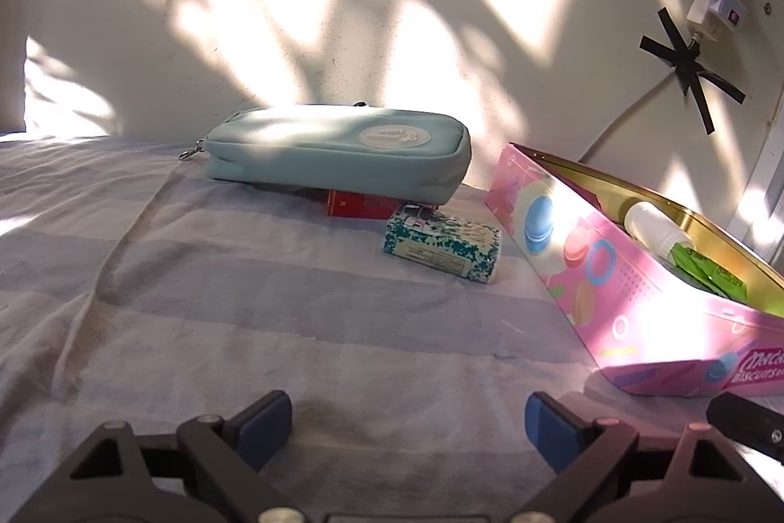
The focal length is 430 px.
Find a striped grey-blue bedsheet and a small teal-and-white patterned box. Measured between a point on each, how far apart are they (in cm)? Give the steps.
Striped grey-blue bedsheet: at (132, 288), depth ≈ 18.7 cm
Small teal-and-white patterned box: at (434, 239), depth ≈ 27.1 cm
Difference in the image plane ≈ 16.2 cm
Depth difference = 27.1 - 18.7 = 8.4 cm
Distance = √(difference in the image plane² + depth difference²) = √(16.2² + 8.4²) = 18.2 cm
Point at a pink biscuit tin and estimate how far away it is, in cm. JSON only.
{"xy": [656, 334], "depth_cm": 19.7}
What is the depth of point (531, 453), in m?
0.17
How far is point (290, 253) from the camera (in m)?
0.25
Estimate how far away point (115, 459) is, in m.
0.08
